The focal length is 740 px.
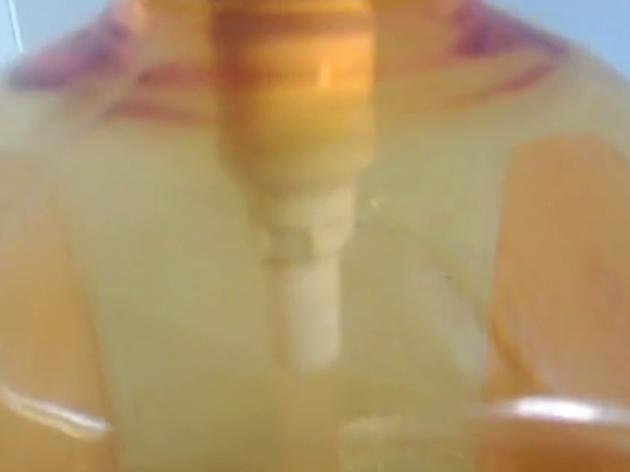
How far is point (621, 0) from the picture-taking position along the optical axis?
0.38 metres

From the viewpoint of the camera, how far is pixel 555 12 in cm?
39.8

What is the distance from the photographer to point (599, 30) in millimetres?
388

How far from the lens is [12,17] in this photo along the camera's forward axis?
29.43 inches
